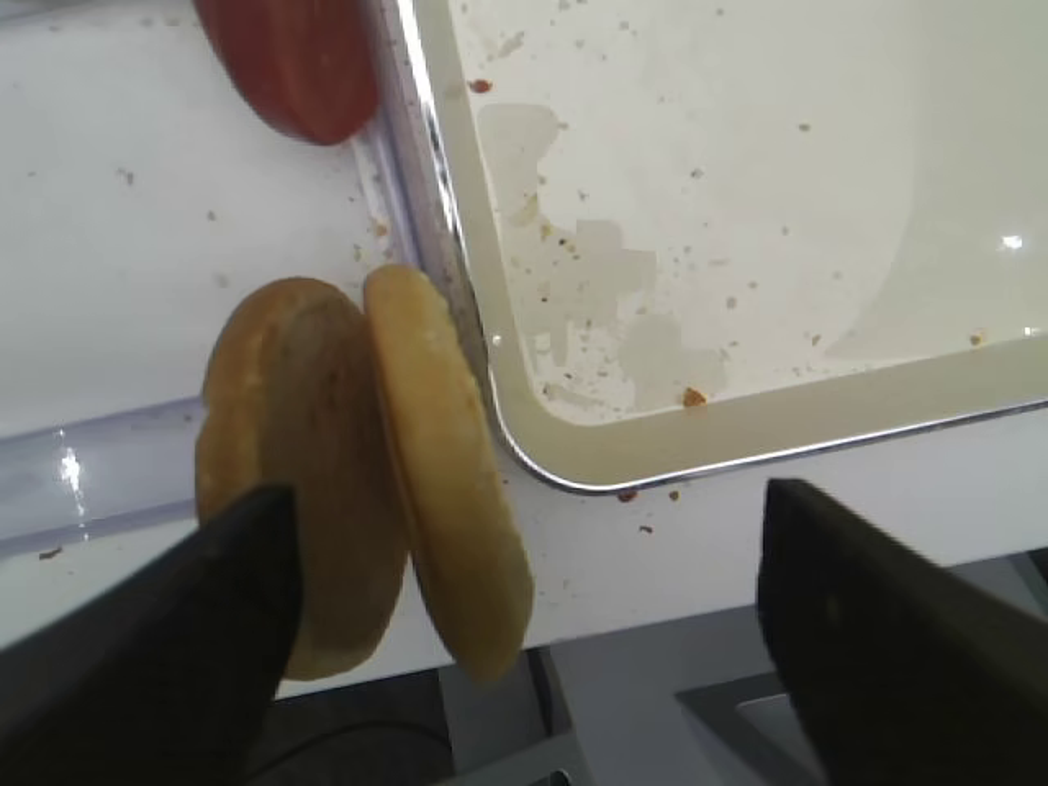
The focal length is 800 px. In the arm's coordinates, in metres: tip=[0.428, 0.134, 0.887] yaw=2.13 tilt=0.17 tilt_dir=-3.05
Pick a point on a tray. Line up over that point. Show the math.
Tray: at (765, 205)
Where the gripper would land: (521, 489)
Offset right in the picture ≈ 0.074 m
Offset up in the picture ≈ 0.045 m
Picture right, in the arm's axes = (cos(yaw), sin(yaw)) = (cos(2.13), sin(2.13)) = (-0.531, 0.848)
Picture up, in the arm's axes = (-sin(yaw), cos(yaw)) = (-0.848, -0.531)
Move = offset right · picture right + offset up · picture up = 0.074 · (-0.531, 0.848) + 0.045 · (-0.848, -0.531) = (-0.077, 0.039) m
Target = tip + move = (0.428, 0.134) + (-0.077, 0.039) = (0.351, 0.173) m
Length of the move = √((-0.077)² + 0.039²) = 0.086 m
Lined up before moving (within 0.02 m)? 0.086 ≥ 0.02, so no
